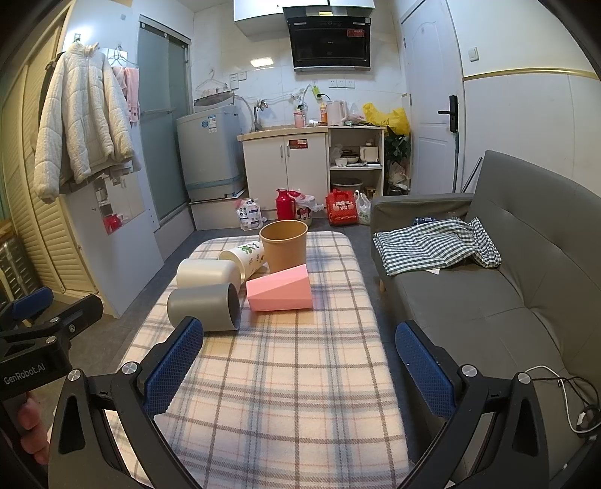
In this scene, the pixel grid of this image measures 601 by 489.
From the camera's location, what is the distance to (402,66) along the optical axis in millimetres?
1539

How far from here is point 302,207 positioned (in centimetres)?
175.3

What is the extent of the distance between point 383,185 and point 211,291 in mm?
2100

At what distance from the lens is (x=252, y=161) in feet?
5.977

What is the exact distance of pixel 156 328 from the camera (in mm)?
324

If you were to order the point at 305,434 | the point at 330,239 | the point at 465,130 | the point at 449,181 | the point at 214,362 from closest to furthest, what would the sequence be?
the point at 305,434, the point at 214,362, the point at 330,239, the point at 465,130, the point at 449,181

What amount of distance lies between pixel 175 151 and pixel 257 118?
83.5 centimetres

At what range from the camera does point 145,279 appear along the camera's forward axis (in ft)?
4.283

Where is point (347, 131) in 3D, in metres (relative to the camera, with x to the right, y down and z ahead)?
(0.417, -1.086, 1.856)

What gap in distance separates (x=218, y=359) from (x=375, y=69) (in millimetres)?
2492

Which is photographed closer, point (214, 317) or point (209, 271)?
point (214, 317)

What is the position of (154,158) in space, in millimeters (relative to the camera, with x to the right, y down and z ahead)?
(-1120, -721, 1414)

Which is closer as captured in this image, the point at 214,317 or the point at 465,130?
the point at 214,317

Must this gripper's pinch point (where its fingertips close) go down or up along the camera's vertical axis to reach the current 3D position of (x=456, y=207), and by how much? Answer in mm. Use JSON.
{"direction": "up", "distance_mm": 262}

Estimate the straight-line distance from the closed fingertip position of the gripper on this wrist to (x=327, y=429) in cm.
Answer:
16.4

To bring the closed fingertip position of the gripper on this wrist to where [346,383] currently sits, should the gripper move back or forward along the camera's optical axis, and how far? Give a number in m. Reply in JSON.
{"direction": "forward", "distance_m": 0.112}

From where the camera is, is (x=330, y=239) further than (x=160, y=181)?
No

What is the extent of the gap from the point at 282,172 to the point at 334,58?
1236mm

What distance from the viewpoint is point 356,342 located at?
0.963 ft

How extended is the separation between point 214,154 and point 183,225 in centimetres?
68.5

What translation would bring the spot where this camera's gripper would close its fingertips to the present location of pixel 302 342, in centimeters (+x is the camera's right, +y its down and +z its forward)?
(0.1, 8.7, 17.5)

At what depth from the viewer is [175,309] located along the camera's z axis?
292 mm

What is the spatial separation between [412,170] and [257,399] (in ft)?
7.285

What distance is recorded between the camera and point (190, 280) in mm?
358

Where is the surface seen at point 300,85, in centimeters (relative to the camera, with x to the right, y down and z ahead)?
(-0.2, -159.1, 179.9)

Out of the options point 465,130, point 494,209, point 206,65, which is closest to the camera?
point 494,209

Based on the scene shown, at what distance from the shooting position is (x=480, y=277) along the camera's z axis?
664 millimetres
